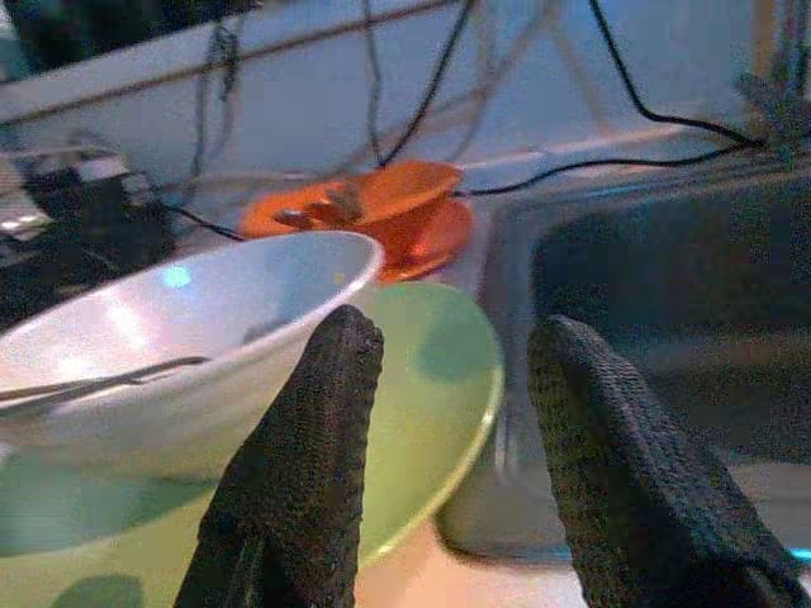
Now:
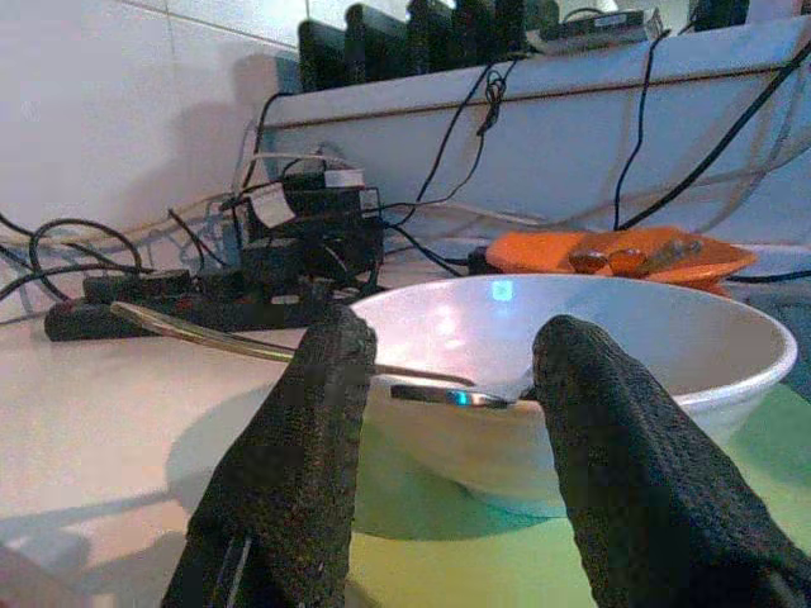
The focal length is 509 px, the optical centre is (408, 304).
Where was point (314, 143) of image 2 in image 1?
[67, 132]
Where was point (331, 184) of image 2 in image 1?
[87, 177]
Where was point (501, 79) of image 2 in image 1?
[231, 35]
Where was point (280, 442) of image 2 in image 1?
on the gripper
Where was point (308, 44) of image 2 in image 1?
[23, 17]
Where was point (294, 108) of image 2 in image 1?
[28, 95]
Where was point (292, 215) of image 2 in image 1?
[50, 221]
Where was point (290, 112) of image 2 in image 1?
[25, 100]
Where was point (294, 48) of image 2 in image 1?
[10, 22]
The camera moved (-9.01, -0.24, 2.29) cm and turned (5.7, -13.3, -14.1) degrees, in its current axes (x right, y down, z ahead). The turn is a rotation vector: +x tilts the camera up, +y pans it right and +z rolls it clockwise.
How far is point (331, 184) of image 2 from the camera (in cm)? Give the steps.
Match in image 1: (87, 177)
Lens distortion: small
With the camera's turn undone = (87, 177) rotated by (-5.7, 13.3, 14.1) degrees = (266, 188)
Disparity in x = 266 - 331 = -65 px
Pixels from centre = 266 - 408 = -142 px
Depth = (focal length × move right - pixels from centre × move ahead) / disparity = (509 × (-9.01) - (-142) × 2.29) / (-65) = (-4586.09 - (-325.18)) / (-65) = -4260.91 / (-65) = 65.6 cm
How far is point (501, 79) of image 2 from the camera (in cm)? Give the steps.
Match in image 1: (231, 35)
Lens distortion: small
With the camera's turn undone = (231, 35) rotated by (-5.7, 13.3, 14.1) degrees = (418, 87)
Disparity in x = 418 - 501 = -83 px
Pixels from centre = 418 - 408 = 10 px
Depth = (focal length × move right - pixels from centre × move ahead) / disparity = (509 × (-9.01) - 10 × 2.29) / (-83) = (-4586.09 - 22.9) / (-83) = -4608.99 / (-83) = 55.5 cm
